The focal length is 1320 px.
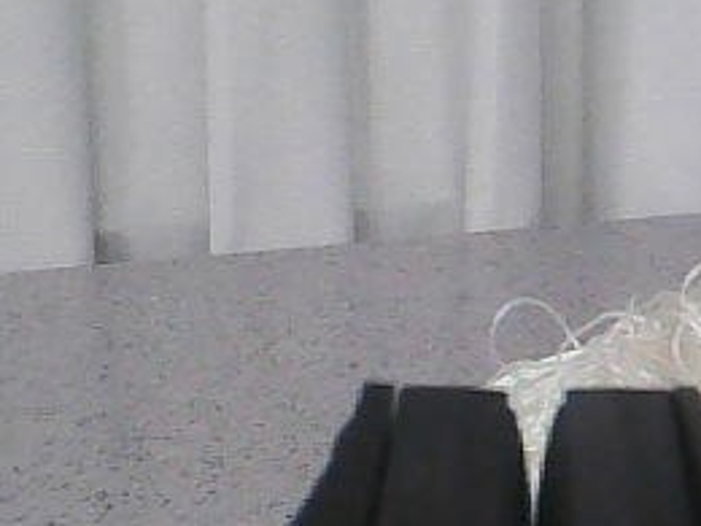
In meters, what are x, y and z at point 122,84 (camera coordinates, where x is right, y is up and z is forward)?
(-0.124, 0.098, 0.749)

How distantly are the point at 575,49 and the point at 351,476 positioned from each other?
711 millimetres

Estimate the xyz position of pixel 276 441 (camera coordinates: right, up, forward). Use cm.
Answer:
(-2.9, -7.1, 54.7)

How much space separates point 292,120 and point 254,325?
134 mm

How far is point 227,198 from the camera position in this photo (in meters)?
0.748

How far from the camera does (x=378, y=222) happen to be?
790 millimetres

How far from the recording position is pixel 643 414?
113 mm

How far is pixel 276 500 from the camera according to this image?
50.5cm

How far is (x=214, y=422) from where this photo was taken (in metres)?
0.566

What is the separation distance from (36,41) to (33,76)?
0.72 inches

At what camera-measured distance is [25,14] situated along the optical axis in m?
0.705

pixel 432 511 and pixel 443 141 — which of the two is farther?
pixel 443 141

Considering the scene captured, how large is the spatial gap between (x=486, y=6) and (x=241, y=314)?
0.712 ft

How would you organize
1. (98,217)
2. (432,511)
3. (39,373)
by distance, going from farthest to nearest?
(98,217) > (39,373) > (432,511)

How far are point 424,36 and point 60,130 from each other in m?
0.204

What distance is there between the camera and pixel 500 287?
689 millimetres

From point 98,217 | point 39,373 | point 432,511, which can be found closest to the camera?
point 432,511

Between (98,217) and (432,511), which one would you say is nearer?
(432,511)

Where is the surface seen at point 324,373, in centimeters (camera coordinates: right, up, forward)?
(-1.1, -4.9, 60.3)

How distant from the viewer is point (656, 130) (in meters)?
0.778

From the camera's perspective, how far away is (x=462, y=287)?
27.23 inches

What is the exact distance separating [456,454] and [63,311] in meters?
0.602

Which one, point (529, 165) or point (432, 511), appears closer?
point (432, 511)
